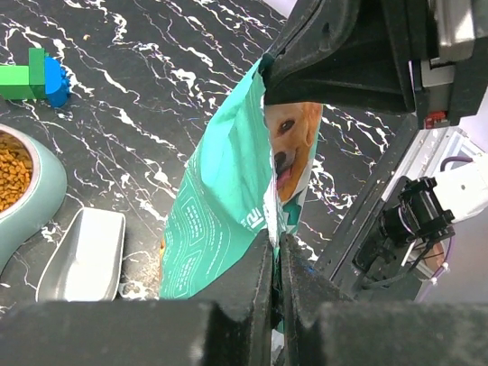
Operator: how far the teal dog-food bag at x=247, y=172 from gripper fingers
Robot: Approximately 4 centimetres
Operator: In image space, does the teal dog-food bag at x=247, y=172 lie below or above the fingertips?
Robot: Above
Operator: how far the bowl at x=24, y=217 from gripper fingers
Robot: Approximately 39 centimetres
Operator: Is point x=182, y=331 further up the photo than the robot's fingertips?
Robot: No
